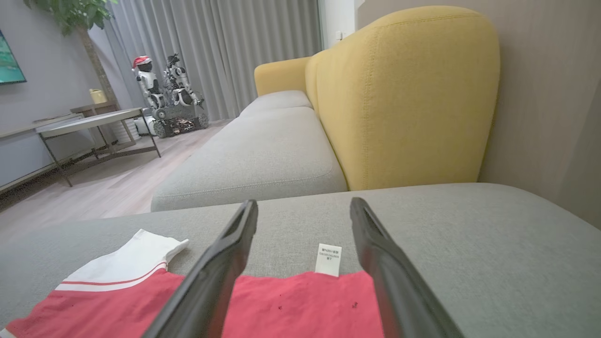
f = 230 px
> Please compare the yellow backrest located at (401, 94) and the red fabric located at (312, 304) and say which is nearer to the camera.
The red fabric
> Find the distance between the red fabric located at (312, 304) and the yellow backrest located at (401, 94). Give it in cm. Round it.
43cm
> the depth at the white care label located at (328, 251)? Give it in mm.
255mm
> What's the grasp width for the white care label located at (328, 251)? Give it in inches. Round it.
1in
